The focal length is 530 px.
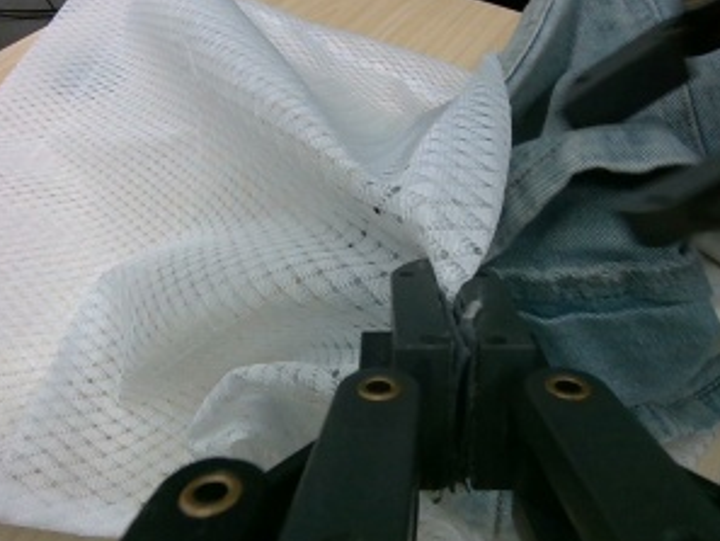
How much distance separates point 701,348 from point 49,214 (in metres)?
0.323

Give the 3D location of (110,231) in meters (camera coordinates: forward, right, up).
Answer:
(0.296, -0.135, 0.021)

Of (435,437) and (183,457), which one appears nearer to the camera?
(435,437)

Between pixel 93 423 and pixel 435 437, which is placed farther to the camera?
pixel 93 423

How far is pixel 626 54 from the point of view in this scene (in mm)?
168

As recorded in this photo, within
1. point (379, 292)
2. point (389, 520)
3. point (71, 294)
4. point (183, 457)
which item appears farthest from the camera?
point (71, 294)

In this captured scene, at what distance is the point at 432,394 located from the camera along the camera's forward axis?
79 millimetres

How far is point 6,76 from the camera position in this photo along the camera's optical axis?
1.284ft

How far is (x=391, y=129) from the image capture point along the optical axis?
319 millimetres

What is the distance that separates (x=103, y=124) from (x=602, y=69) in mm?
306

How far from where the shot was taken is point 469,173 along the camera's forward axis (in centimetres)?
14.2

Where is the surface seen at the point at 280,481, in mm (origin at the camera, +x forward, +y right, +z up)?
(62, -9, -25)

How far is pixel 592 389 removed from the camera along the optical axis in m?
0.068

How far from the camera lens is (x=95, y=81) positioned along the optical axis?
378mm

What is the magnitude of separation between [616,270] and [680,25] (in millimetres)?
81

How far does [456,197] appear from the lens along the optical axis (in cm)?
13.3

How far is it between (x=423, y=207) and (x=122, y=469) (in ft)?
0.556
